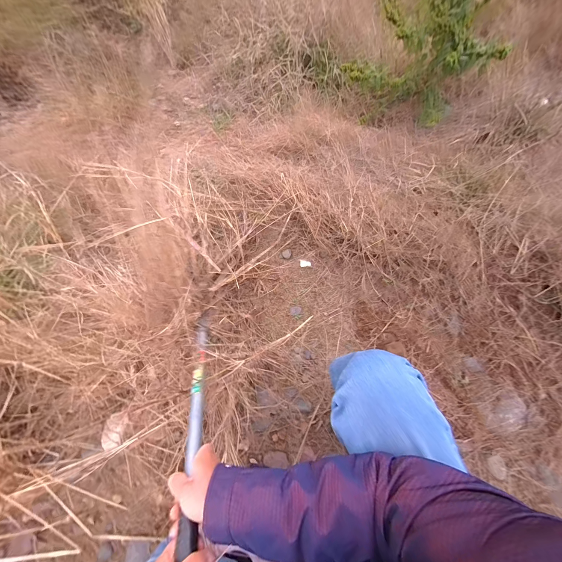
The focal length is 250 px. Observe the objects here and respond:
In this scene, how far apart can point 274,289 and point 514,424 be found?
0.84m

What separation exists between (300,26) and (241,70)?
46.5cm

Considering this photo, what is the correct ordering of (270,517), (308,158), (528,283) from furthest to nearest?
(308,158)
(528,283)
(270,517)

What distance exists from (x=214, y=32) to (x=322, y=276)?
2294 mm

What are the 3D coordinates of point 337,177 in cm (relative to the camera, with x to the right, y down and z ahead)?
(24.0, -43.8, 104.6)

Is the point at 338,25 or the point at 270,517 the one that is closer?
the point at 270,517

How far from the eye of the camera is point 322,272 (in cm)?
101.0

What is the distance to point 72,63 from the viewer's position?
1.52m

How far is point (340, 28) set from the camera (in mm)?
1663

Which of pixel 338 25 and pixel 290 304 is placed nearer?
pixel 290 304

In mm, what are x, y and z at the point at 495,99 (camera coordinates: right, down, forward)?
(1314, -1114, 1514)

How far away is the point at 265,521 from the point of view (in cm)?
30.0

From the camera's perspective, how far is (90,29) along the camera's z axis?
1.59m

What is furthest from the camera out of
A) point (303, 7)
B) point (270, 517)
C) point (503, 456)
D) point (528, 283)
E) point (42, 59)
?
point (303, 7)

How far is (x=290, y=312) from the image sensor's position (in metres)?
0.93

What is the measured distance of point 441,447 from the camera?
332 millimetres

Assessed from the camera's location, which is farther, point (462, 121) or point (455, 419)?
point (462, 121)

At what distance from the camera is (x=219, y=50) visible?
74.53 inches

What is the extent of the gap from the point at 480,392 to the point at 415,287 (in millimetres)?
385

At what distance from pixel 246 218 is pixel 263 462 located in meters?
0.83

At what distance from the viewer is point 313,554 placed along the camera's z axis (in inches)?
11.72

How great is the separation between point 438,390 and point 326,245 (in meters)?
0.62

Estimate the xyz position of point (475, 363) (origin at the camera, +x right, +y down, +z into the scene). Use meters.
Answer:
(0.634, 0.269, 0.803)
